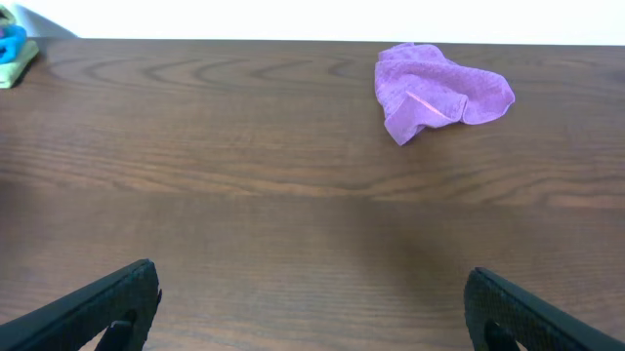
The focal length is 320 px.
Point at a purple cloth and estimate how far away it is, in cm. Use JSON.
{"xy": [435, 93], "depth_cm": 47.1}
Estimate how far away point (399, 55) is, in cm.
53.5
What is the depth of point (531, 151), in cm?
44.6
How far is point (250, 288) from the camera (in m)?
0.35
